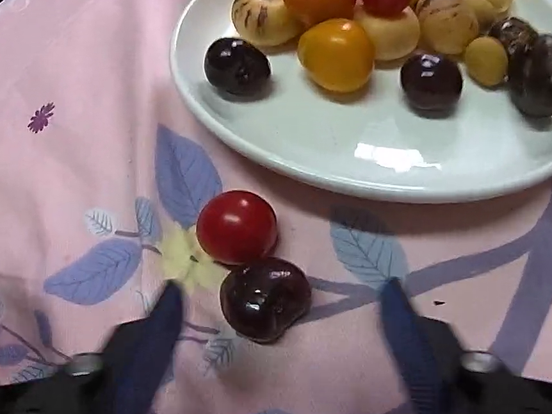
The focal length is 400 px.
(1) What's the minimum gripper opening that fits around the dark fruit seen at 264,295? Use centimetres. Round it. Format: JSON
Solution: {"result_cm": 3}
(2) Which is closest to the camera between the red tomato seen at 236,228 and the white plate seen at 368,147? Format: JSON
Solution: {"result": "red tomato"}
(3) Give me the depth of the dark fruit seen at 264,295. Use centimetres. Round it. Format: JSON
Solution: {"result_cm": 13}
